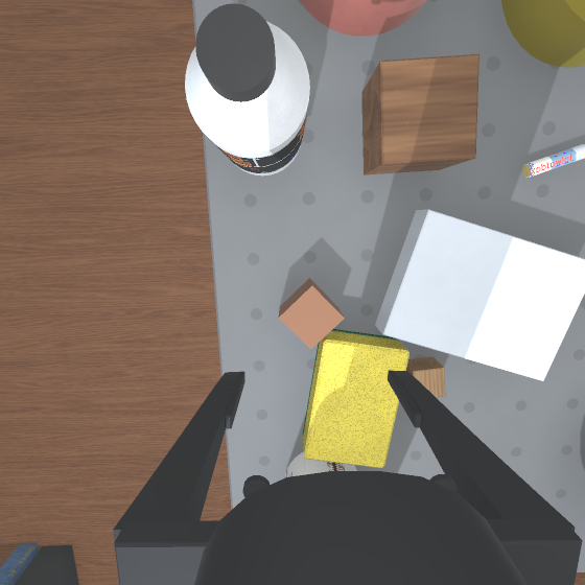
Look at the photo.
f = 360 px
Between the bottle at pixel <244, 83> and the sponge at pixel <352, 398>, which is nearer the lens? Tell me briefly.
Should be the bottle.
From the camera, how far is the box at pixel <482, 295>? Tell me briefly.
Its depth is about 27.2cm.
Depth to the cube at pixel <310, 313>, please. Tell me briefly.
Roughly 26.7cm.
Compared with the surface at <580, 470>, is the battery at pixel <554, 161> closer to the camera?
yep
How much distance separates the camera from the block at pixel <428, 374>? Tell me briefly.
Looks like 28.8cm.
